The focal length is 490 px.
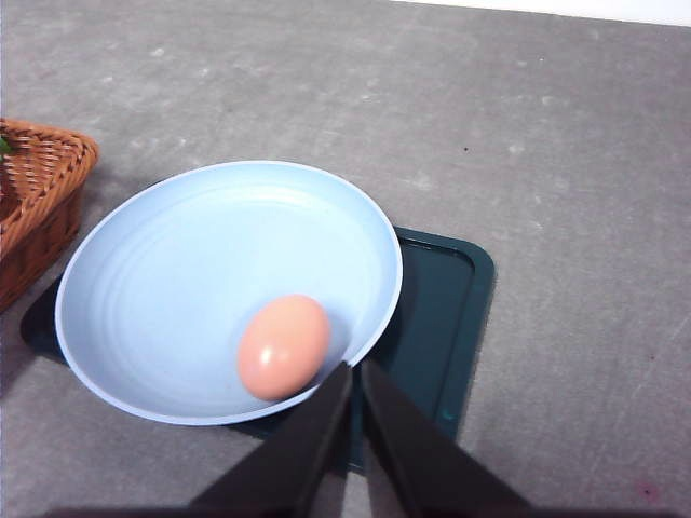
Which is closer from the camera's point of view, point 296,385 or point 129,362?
point 296,385

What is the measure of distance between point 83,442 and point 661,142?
460 millimetres

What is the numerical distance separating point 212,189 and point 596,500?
294mm

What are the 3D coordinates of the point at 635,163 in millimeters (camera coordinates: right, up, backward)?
(221, 74, -387)

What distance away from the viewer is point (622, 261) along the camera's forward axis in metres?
0.321

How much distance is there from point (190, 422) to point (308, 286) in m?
0.112

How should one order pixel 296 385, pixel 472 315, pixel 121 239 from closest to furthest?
pixel 296 385, pixel 472 315, pixel 121 239

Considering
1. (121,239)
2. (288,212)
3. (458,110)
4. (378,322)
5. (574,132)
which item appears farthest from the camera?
(458,110)

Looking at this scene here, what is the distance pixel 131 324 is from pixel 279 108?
257mm

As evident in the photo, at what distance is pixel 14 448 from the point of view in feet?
0.829

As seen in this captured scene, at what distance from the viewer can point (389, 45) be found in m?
0.537

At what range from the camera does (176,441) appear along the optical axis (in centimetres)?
25.2

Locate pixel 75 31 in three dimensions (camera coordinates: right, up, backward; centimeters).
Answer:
(-34.0, 27.5, -59.5)

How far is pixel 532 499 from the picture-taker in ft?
0.747

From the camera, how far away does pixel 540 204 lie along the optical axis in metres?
0.360

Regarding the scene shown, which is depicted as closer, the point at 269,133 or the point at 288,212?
the point at 288,212

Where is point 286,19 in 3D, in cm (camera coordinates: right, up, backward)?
(-8.2, 28.7, -59.2)

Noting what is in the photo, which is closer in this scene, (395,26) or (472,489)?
(472,489)

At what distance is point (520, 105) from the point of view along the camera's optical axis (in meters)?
0.449

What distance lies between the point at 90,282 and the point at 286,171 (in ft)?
0.475

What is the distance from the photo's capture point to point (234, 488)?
0.069 metres

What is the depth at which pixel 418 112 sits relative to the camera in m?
0.449

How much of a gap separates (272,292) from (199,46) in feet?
1.240
